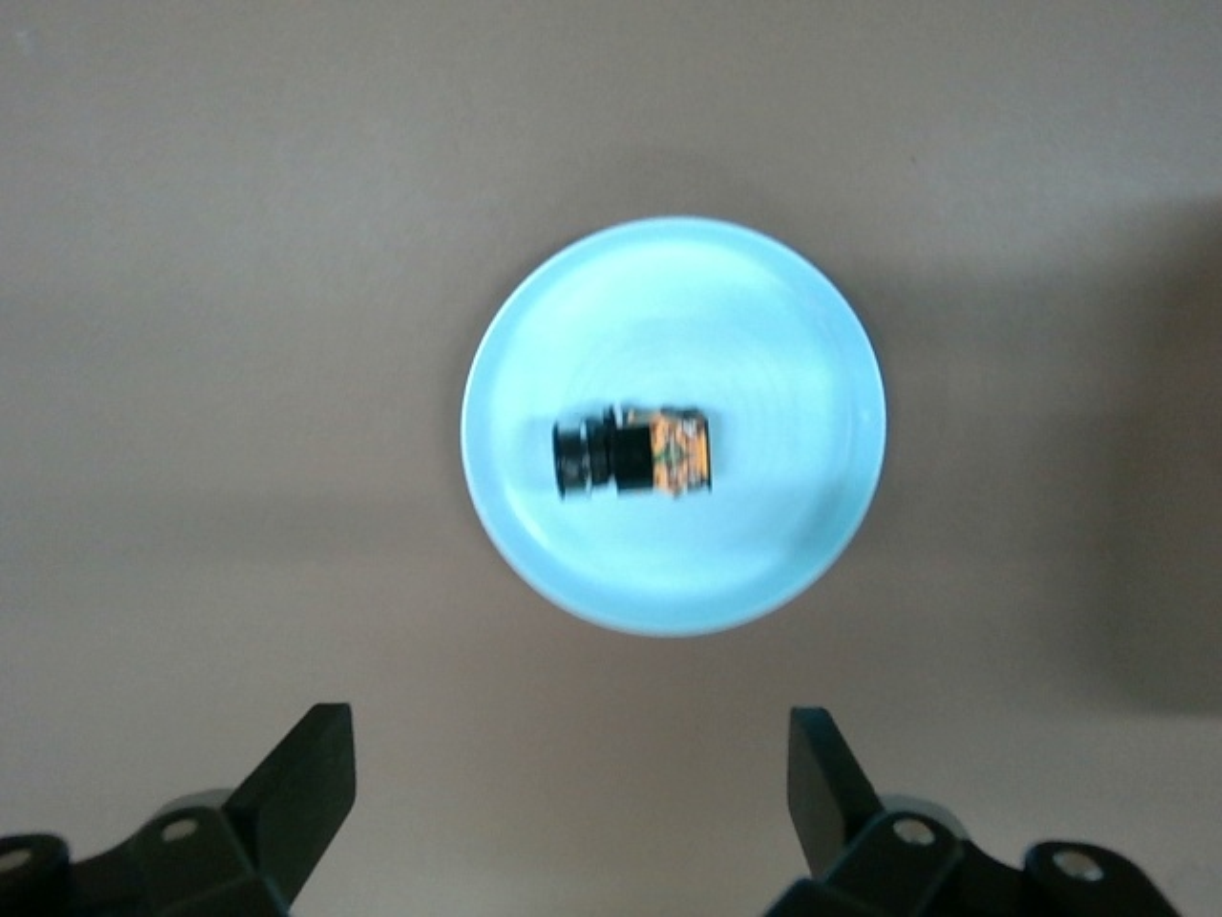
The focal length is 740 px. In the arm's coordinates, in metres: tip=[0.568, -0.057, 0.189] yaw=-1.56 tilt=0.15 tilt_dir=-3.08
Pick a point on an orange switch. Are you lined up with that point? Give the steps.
Orange switch: at (632, 453)
Spot straight below the gripper: (591, 503)
Offset right in the image ≈ 0.019 m
Offset up in the image ≈ 0.030 m
Image right, in the arm's axes = (cos(yaw), sin(yaw)) = (cos(-1.56), sin(-1.56)) = (0.011, -1.000)
Image up, in the arm's axes = (-sin(yaw), cos(yaw)) = (1.000, 0.011)
Move = offset right × image right + offset up × image up = 0.019 × (0.011, -1.000) + 0.030 × (1.000, 0.011) = (0.030, -0.019) m
Target = tip + move = (0.568, -0.057) + (0.030, -0.019) = (0.598, -0.076) m
Length of the move = √(0.030² + (-0.019)²) = 0.036 m
Lined up (within 0.02 m)? 0.036 ≥ 0.02, so no
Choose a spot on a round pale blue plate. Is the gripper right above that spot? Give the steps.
Round pale blue plate: at (764, 325)
Spot straight below the gripper: (591, 503)
Offset right in the image ≈ 0.079 m
Offset up in the image ≈ 0.081 m
Image right, in the arm's axes = (cos(yaw), sin(yaw)) = (cos(-1.56), sin(-1.56)) = (0.011, -1.000)
Image up, in the arm's axes = (-sin(yaw), cos(yaw)) = (1.000, 0.011)
Move = offset right × image right + offset up × image up = 0.079 × (0.011, -1.000) + 0.081 × (1.000, 0.011) = (0.082, -0.078) m
Target = tip + move = (0.568, -0.057) + (0.082, -0.078) = (0.650, -0.135) m
Length of the move = √(0.082² + (-0.078)²) = 0.113 m
Lined up (within 0.02 m)? 0.113 ≥ 0.02, so no
